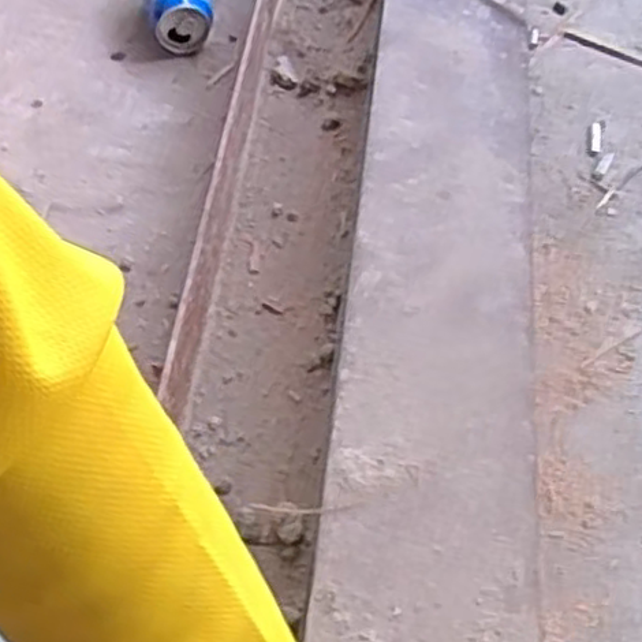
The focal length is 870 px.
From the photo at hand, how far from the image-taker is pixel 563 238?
752mm

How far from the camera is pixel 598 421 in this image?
644 millimetres

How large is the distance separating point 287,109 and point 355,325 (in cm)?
32.9

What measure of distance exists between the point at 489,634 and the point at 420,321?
0.623ft

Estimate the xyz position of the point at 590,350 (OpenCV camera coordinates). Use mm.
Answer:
(216, 24, 677)

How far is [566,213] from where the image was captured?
2.516 feet

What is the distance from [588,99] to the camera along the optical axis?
0.849 meters

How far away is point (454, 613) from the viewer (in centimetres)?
43.3

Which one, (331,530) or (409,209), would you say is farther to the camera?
(409,209)

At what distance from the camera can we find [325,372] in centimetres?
63.3

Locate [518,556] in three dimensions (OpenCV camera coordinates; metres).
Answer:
(0.103, 0.123, 0.447)

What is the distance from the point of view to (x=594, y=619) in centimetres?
56.0

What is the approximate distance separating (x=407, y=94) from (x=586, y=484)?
31.6 centimetres

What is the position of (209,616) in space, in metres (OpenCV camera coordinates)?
(-0.030, 0.082, 0.242)

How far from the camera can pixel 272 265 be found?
689mm

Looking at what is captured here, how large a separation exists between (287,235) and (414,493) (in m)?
0.298

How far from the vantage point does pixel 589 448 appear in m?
0.631

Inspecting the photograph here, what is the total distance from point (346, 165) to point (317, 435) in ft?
0.838

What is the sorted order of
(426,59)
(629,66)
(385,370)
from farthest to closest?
(629,66), (426,59), (385,370)

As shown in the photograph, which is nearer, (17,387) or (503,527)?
(17,387)

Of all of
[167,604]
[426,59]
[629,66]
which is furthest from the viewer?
[629,66]

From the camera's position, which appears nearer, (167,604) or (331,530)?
(167,604)

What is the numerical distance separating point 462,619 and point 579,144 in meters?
0.530
